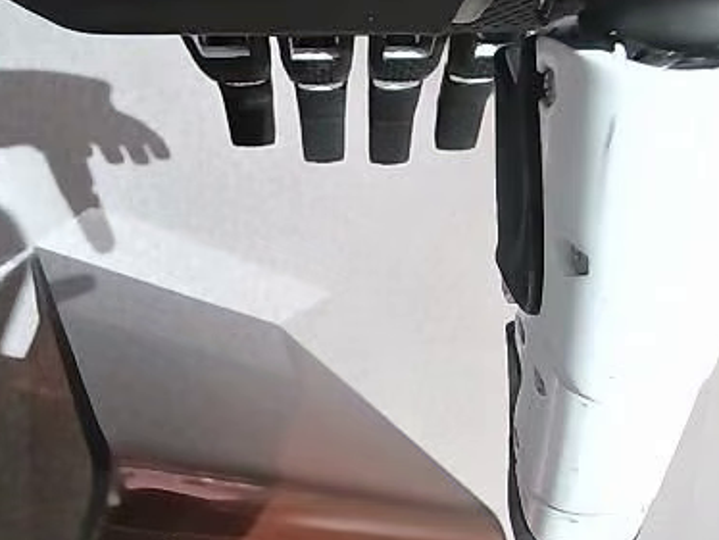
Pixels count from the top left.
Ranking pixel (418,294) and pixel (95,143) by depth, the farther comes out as pixel (418,294).
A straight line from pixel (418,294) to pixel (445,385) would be 5.3 in long.
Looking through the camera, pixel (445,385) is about 34.0 in away.
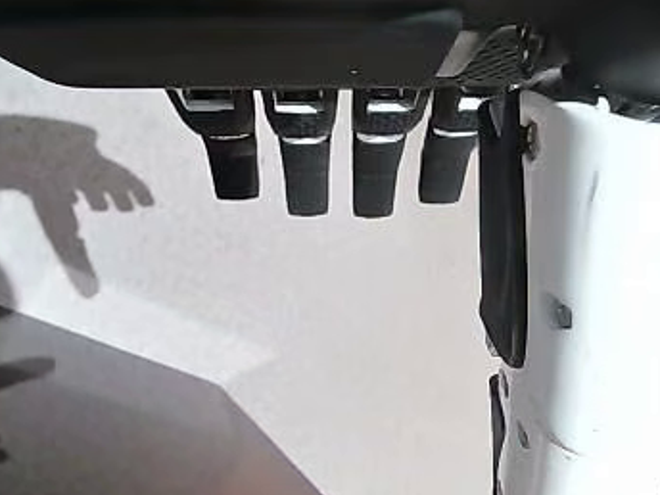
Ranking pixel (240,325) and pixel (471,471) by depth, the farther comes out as pixel (471,471).
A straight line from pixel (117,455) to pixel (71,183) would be 12.7 in long.
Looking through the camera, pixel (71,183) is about 23.7 in away.
